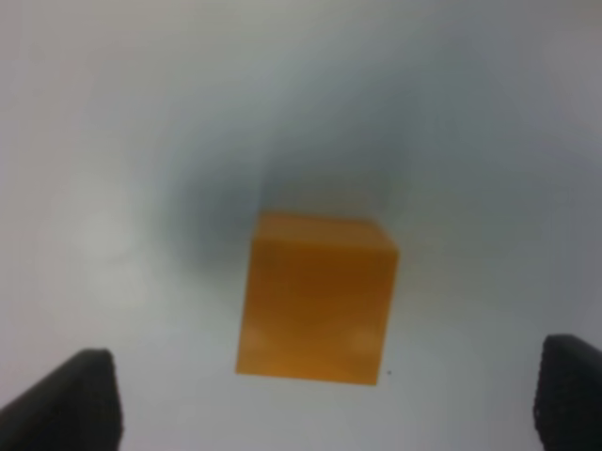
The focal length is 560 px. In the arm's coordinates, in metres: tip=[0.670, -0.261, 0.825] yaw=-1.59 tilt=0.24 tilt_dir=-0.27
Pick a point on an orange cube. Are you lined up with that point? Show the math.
Orange cube: at (319, 299)
Spot straight below the gripper: (308, 320)
Offset right in the image ≈ 0.004 m
Offset up in the image ≈ 0.006 m
Image right, in the arm's axes = (cos(yaw), sin(yaw)) = (cos(-1.59), sin(-1.59)) = (-0.019, -1.000)
Image up, in the arm's axes = (-sin(yaw), cos(yaw)) = (1.000, -0.019)
Move = offset right × image right + offset up × image up = 0.004 × (-0.019, -1.000) + 0.006 × (1.000, -0.019) = (0.006, -0.004) m
New position = tip + move = (0.670, -0.261) + (0.006, -0.004) = (0.676, -0.265) m
Length of the move = √(0.006² + (-0.004)²) = 0.007 m
Lined up (within 0.02 m)? 0.007 < 0.02, so yes
